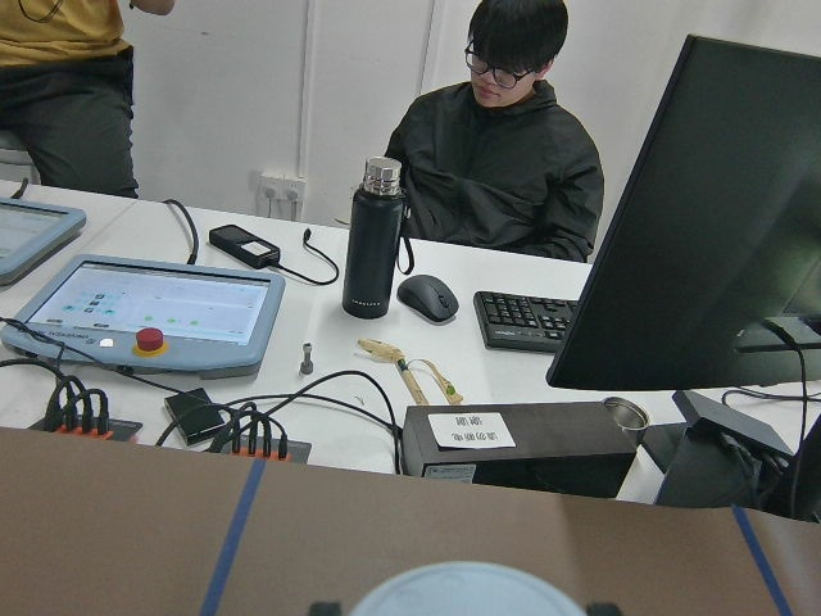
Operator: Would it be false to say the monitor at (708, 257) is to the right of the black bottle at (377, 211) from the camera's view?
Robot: no
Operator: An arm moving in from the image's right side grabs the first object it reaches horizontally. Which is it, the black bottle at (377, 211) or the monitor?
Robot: the monitor
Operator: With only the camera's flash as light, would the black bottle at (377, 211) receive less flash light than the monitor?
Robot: yes
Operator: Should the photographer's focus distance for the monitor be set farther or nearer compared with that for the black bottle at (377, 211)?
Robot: nearer
